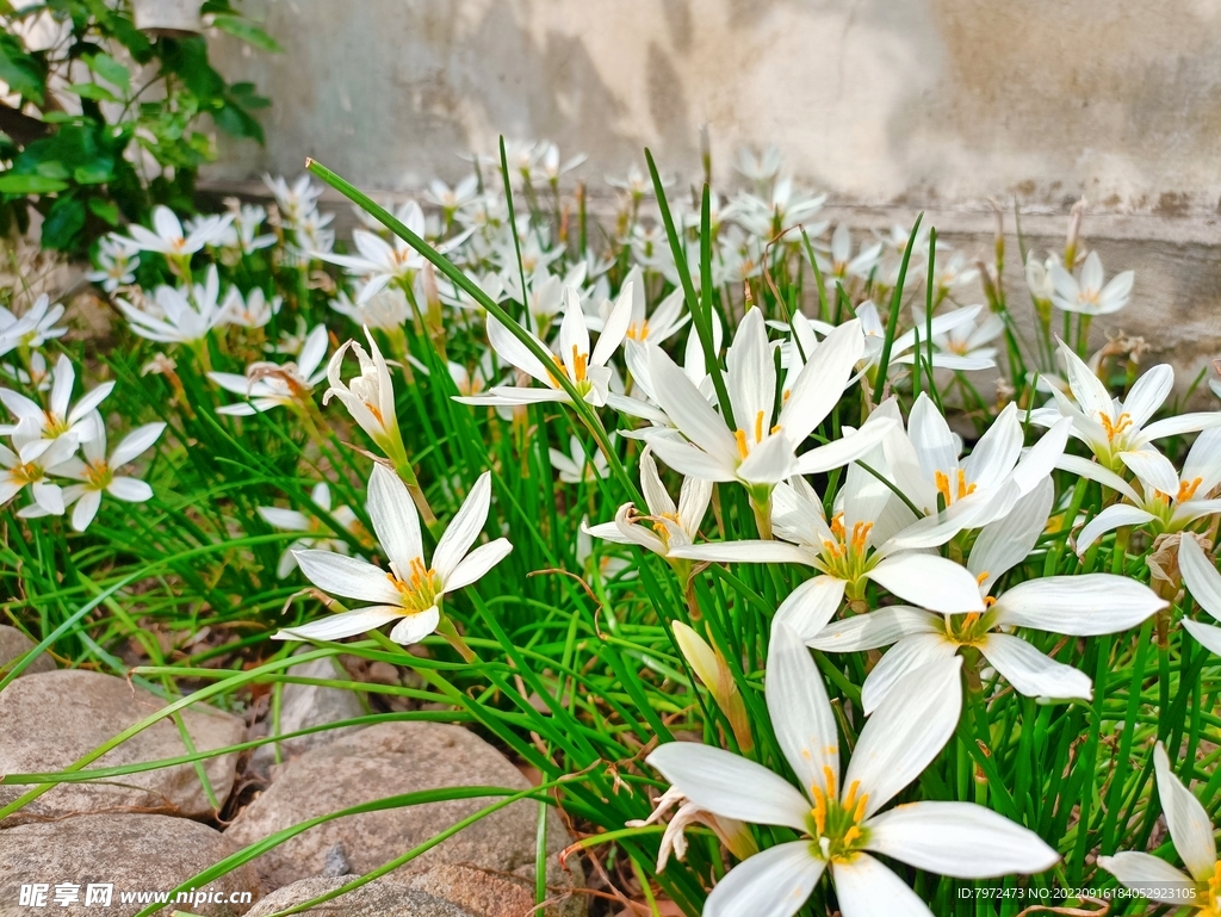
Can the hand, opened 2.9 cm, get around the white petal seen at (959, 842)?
yes
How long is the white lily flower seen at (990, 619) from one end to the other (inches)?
around 2.8 in
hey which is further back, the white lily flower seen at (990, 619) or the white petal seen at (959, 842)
the white lily flower
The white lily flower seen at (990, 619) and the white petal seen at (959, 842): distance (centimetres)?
around 5.2 cm
